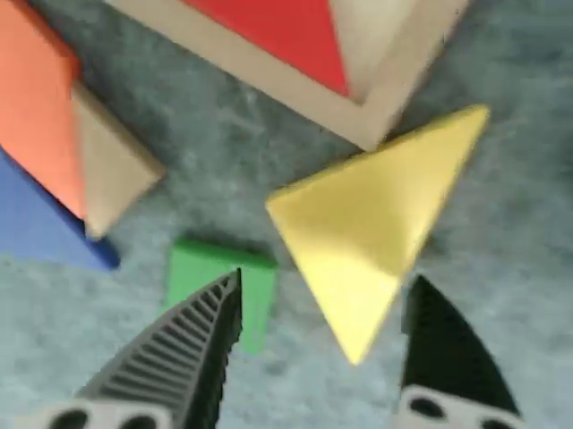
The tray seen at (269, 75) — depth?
It's roughly 11.0 cm from the lens.
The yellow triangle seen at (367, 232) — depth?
It's roughly 12.7 cm from the lens.
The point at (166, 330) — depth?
It's roughly 9.4 cm from the lens.
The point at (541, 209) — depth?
It's roughly 13.2 cm from the lens.
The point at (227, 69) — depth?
It's roughly 11.0 cm from the lens.
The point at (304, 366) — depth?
It's roughly 16.7 cm from the lens.
